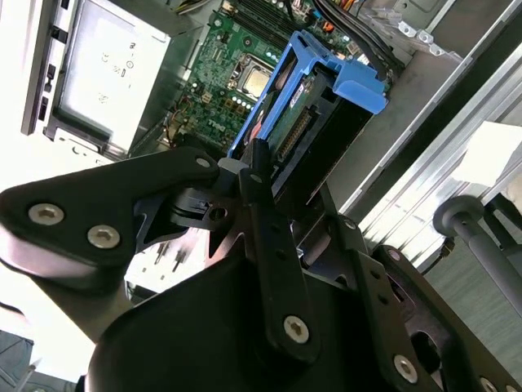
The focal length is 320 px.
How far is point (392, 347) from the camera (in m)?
0.073
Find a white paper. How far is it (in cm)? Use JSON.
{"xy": [493, 142], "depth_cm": 47.8}
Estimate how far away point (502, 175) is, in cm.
50.5
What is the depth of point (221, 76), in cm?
43.6
